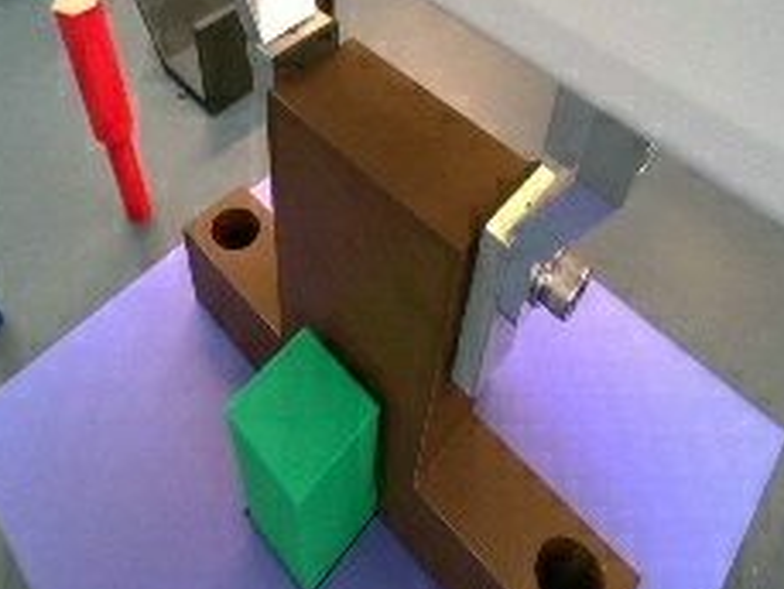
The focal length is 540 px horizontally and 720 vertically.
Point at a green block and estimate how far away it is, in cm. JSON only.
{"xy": [302, 433], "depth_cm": 14.2}
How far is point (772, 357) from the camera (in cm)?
29.2
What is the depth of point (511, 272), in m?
0.11
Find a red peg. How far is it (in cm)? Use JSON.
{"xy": [80, 11], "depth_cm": 24.5}
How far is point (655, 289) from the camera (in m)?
0.31
